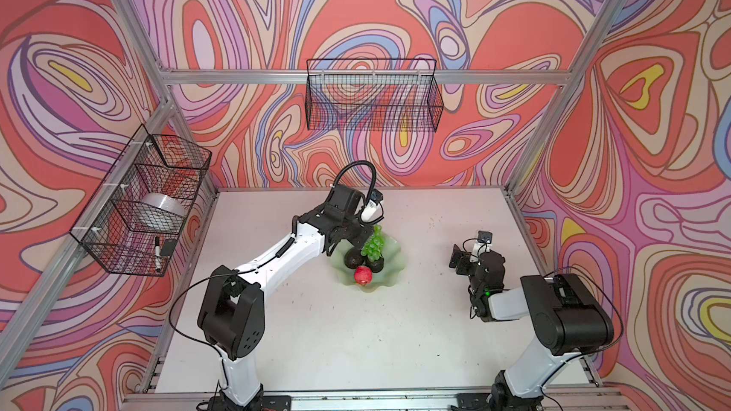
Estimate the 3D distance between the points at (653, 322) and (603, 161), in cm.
40.6
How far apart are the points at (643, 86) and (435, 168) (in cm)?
62.0
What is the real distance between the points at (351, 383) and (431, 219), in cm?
62.2
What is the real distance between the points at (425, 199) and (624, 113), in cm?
61.2
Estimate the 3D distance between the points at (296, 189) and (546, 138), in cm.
92.9
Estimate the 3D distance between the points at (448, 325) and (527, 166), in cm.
69.6
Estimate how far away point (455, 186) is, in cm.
128.6
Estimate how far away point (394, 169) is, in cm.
121.9
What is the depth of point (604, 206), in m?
0.82
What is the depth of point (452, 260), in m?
0.92
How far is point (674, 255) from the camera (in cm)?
65.3
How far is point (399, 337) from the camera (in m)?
0.87
